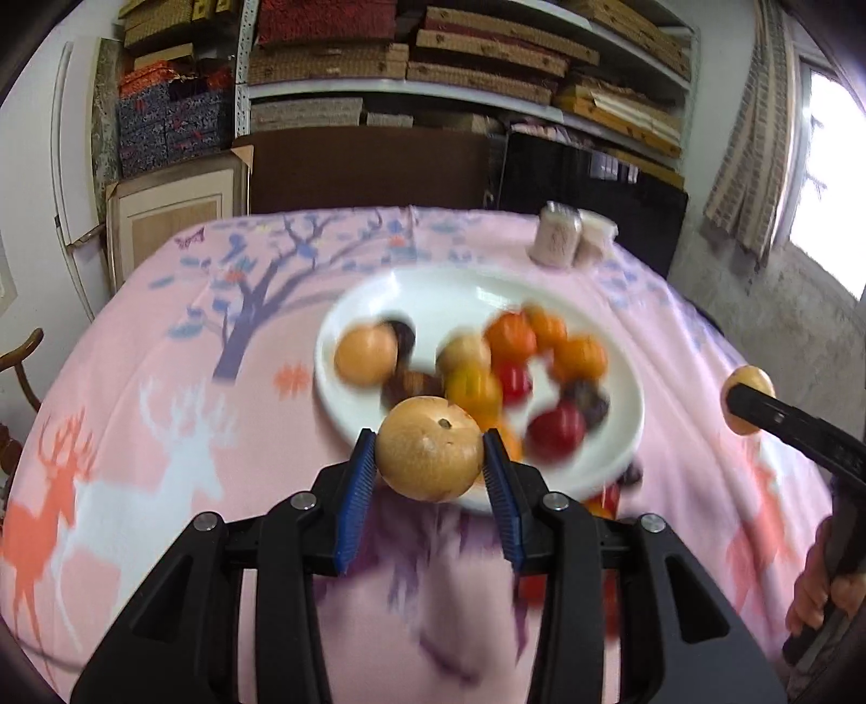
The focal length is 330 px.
What's the minimum gripper opening that fits around the tan round fruit at (428, 441), in centimeters?
A gripper closing on the tan round fruit at (428, 441) needs an opening of about 3.7 cm.

